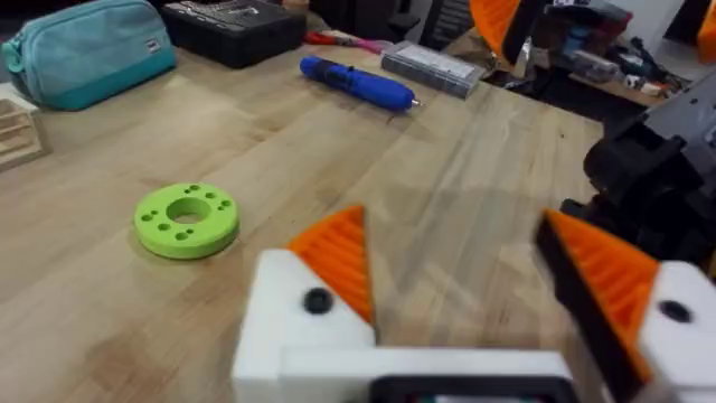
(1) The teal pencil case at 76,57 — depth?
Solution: 19.2 inches
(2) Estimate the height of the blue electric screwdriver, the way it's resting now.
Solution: 1.5 inches
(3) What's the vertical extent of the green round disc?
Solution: 0.8 inches
